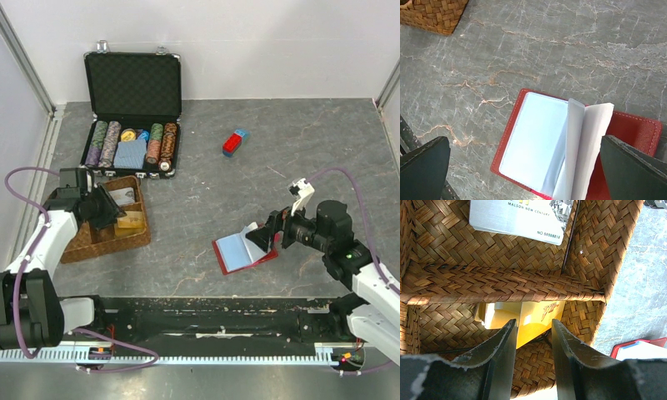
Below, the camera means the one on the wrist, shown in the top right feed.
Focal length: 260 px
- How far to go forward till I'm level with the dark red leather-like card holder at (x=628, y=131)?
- Looks like 4.8 cm.
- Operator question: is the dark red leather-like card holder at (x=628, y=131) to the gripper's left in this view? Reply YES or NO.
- NO.
